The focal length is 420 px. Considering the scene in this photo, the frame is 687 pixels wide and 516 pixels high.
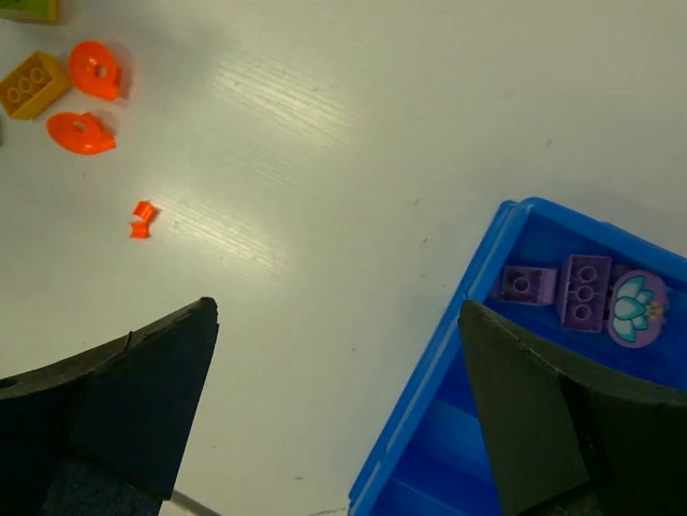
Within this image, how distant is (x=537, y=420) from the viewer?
0.087 meters

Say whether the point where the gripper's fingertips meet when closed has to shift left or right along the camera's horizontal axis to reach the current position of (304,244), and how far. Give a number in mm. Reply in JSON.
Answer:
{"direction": "left", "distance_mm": 40}

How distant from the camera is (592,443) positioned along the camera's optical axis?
67mm

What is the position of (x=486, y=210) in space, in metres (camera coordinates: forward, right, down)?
(0.366, 0.117, -0.039)

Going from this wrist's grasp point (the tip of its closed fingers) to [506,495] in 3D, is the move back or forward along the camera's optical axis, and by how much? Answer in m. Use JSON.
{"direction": "back", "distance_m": 0.044}

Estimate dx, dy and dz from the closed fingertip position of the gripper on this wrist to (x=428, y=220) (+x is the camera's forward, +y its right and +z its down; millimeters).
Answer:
(226, 73, -49)

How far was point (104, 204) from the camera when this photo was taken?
0.422m

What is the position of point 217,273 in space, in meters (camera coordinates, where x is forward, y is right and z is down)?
(0.415, -0.133, 0.018)

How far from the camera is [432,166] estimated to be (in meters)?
0.367

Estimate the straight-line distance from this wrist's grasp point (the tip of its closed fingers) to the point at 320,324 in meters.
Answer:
0.263

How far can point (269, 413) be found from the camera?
432 mm

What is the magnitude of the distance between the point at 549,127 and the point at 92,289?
46.8cm

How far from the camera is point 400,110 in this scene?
0.363 m

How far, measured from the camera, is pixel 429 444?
16.00 inches

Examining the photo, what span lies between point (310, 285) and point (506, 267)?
17.6 cm

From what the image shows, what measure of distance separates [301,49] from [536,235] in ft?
0.852

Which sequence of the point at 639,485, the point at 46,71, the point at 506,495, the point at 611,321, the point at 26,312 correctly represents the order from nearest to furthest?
the point at 639,485 → the point at 506,495 → the point at 611,321 → the point at 46,71 → the point at 26,312

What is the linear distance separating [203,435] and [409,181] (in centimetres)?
34.2

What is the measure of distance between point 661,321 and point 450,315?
0.161 m

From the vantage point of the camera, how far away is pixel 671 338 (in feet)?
1.159

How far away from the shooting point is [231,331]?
16.66 inches

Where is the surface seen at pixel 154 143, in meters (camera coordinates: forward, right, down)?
(0.403, -0.191, -0.108)

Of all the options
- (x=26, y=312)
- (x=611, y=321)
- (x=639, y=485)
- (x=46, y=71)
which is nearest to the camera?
(x=639, y=485)

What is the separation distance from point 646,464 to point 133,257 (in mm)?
455

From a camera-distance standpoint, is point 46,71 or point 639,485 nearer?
point 639,485
